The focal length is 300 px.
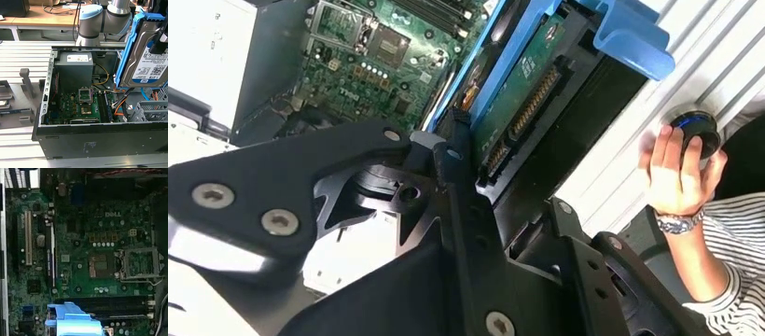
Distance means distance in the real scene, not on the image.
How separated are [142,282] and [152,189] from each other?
154 mm

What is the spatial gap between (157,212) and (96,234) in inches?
4.13

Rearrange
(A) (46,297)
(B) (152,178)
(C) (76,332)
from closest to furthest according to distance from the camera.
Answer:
(C) (76,332) → (B) (152,178) → (A) (46,297)

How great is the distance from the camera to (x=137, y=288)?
500 mm

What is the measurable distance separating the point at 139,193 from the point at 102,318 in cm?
19.6

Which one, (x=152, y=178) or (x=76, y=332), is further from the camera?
(x=152, y=178)

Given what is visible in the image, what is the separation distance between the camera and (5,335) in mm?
317

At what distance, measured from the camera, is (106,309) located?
480 millimetres

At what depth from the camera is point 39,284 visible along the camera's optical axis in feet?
1.56

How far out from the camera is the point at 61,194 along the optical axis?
0.48 meters

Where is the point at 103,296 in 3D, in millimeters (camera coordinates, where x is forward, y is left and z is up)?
(488, -30, -72)

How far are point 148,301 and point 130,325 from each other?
1.90 inches

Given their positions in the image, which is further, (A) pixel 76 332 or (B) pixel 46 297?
(B) pixel 46 297

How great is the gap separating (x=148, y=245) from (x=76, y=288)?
0.14 m

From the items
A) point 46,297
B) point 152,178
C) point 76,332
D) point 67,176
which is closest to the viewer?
point 76,332

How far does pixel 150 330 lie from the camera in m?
0.49

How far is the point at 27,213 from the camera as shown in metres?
0.47

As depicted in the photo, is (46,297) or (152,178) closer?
(152,178)

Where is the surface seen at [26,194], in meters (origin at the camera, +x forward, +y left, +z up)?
(0.491, 0.094, 0.093)

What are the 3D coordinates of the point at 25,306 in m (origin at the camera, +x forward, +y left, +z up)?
(0.464, 0.093, -0.086)

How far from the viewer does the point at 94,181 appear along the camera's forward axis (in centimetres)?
37.5

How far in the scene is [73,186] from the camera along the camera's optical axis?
0.47 meters

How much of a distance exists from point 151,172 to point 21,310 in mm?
275
